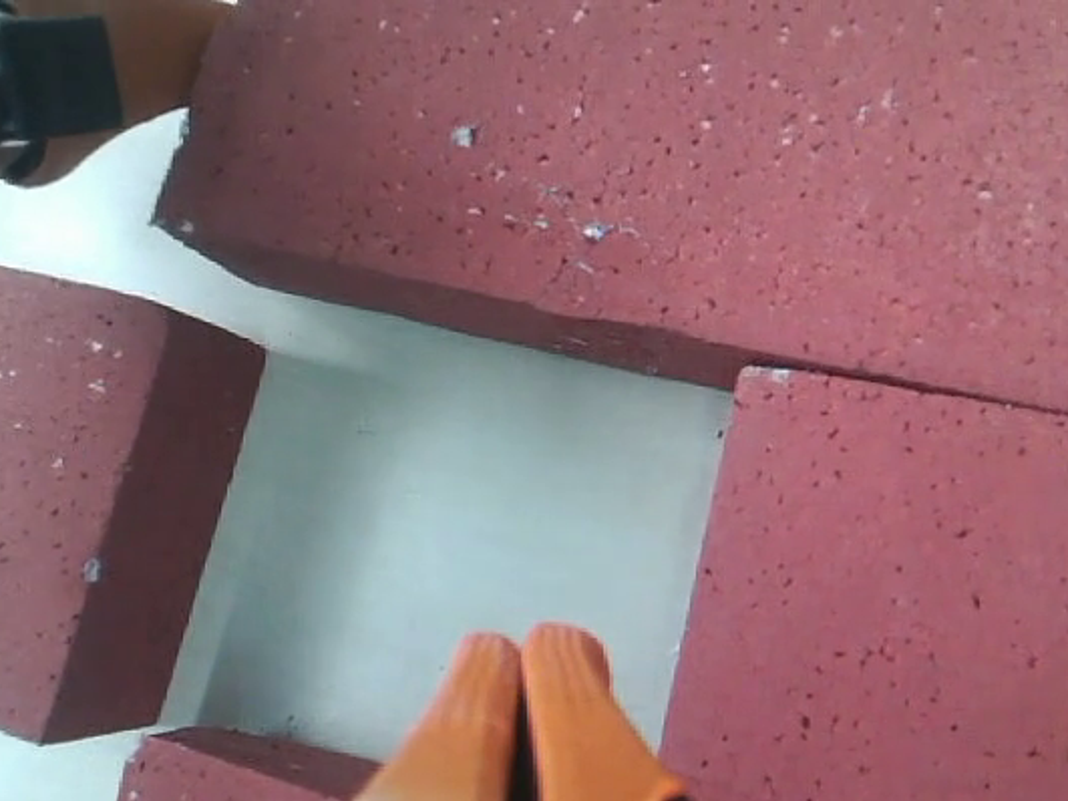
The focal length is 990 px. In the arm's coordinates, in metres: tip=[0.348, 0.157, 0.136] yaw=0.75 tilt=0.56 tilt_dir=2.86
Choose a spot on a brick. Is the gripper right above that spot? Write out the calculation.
Brick: at (71, 417)
Going straight down, the gripper lands at: (664, 642)
Gap right in the picture ≈ -0.163 m
Gap up in the picture ≈ 0.054 m
Picture right, in the arm's axes = (cos(yaw), sin(yaw)) = (cos(0.75), sin(0.75)) = (0.732, 0.682)
Picture up, in the arm's axes = (-sin(yaw), cos(yaw)) = (-0.682, 0.732)
Move = gap right × picture right + gap up × picture up = -0.163 × (0.732, 0.682) + 0.054 × (-0.682, 0.732) = (-0.156, -0.072) m
Target = tip + move = (0.348, 0.157) + (-0.156, -0.072) = (0.192, 0.085) m
Length of the move = √((-0.156)² + (-0.072)²) = 0.172 m
Lined up (within 0.02 m)? 0.172 ≥ 0.02, so no
